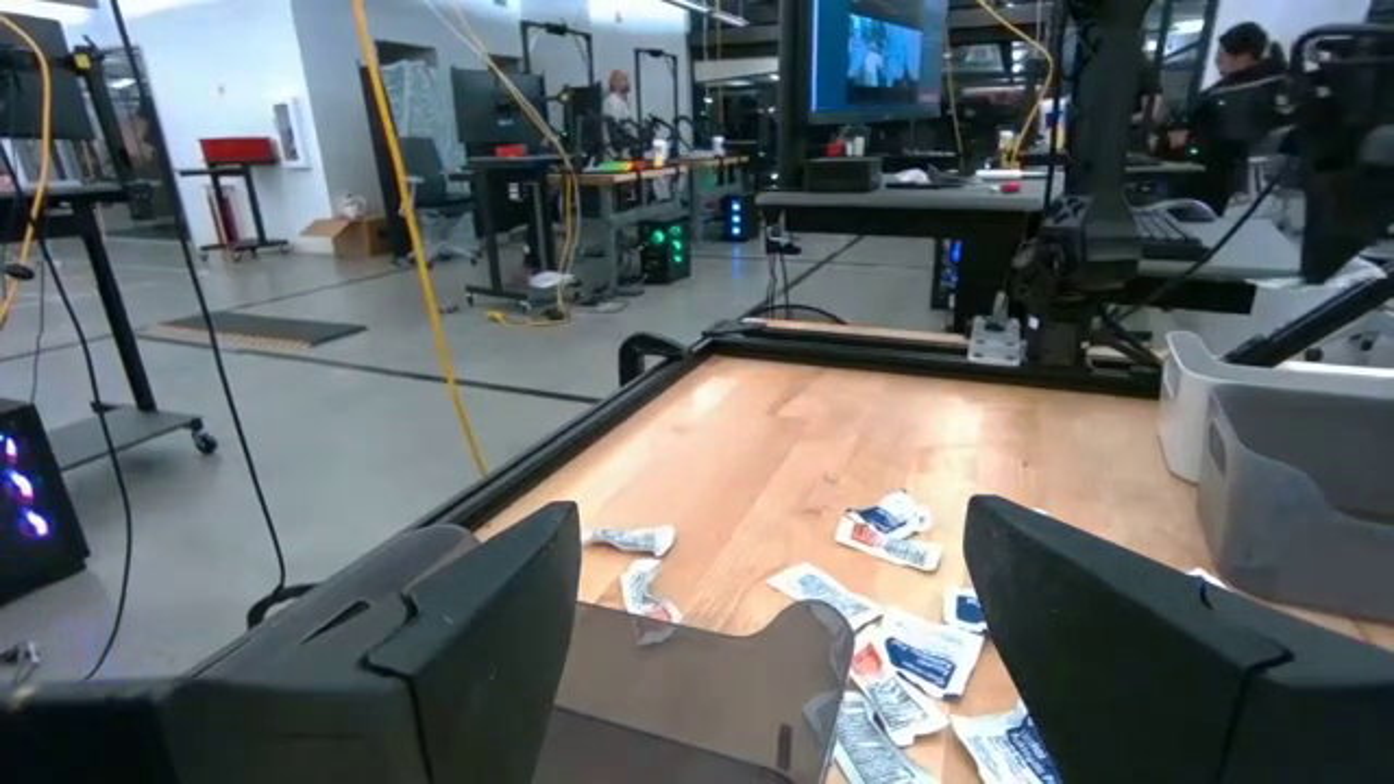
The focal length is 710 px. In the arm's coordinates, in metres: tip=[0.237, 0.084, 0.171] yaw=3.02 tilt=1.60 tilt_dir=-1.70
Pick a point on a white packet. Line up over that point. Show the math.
White packet: pixel (800, 580)
Spot straight below the gripper: below the image
Offset right in the image ≈ 0.041 m
Offset up in the image ≈ 0.250 m
Image right, in the arm's axes = (cos(yaw), sin(yaw)) = (cos(3.02), sin(3.02)) = (-0.993, 0.121)
Image up, in the arm's axes = (-sin(yaw), cos(yaw)) = (-0.121, -0.993)
Move = offset right * image right + offset up * image up = 0.041 * (-0.993, 0.121) + 0.250 * (-0.121, -0.993) = (-0.071, -0.243) m
Goal = tip + move = (0.237, 0.084) + (-0.071, -0.243) = (0.166, -0.159) m
Distance to move = sqrt((-0.071)^2 + (-0.243)^2) = 0.253 m
Lined up already (within 0.02 m)? 0.253 >= 0.02, so no
